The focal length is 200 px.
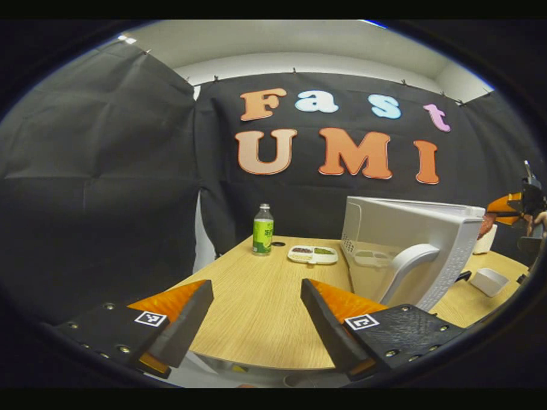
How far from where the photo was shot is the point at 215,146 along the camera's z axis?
108.3 centimetres

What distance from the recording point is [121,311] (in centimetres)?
6.0

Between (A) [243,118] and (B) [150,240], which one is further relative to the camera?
(A) [243,118]

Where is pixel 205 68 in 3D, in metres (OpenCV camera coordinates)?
(-0.513, -1.276, 1.118)

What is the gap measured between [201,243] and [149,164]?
66.2cm

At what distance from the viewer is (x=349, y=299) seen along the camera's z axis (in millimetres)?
106

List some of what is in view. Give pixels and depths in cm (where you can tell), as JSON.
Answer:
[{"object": "green-labelled bottle", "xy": [262, 229], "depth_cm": 61.5}, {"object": "divided food tray", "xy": [314, 254], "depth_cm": 64.9}, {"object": "door handle", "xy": [403, 270]}]

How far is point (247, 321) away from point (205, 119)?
1221 millimetres

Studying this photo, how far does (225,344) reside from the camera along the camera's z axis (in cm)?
21.0

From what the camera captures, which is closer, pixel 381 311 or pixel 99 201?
pixel 381 311

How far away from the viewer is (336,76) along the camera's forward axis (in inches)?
35.90

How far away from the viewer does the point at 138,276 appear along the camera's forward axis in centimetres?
64.7

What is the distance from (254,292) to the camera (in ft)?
1.267

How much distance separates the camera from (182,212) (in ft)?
3.168

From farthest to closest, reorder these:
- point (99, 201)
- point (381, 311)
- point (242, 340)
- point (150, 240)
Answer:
1. point (150, 240)
2. point (99, 201)
3. point (242, 340)
4. point (381, 311)

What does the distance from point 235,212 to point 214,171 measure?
0.990 ft

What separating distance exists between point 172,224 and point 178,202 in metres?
0.137

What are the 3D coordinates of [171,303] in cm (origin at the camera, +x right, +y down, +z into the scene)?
(-6.2, 7.0, 9.3)
